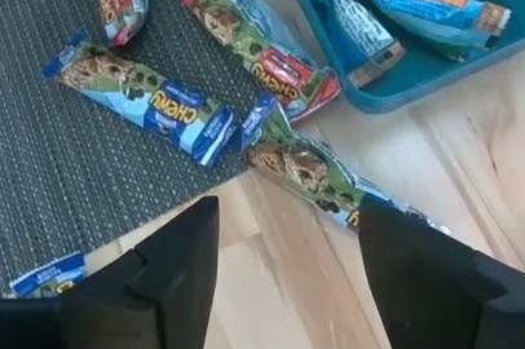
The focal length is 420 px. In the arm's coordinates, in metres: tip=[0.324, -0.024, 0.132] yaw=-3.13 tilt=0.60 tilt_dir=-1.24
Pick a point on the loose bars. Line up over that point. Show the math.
Loose bars: pixel (146, 89)
Going straight down, the gripper lands at: (319, 222)
Error right in the picture: about -0.105 m
Error up in the picture: about 0.082 m
Picture right, in the arm's axes = (cos(yaw), sin(yaw)) = (cos(-3.13), sin(-3.13)) = (-1.000, -0.012)
Picture up, in the arm's axes = (-sin(yaw), cos(yaw)) = (0.012, -1.000)
Move = error right * picture right + error up * picture up = -0.105 * (-1.000, -0.012) + 0.082 * (0.012, -1.000) = (0.106, -0.081) m
Goal = tip + move = (0.324, -0.024) + (0.106, -0.081) = (0.430, -0.105) m
Distance to move = sqrt(0.106^2 + (-0.081)^2) = 0.133 m
Lined up to begin with (within 0.02 m)? 0.133 >= 0.02, so no
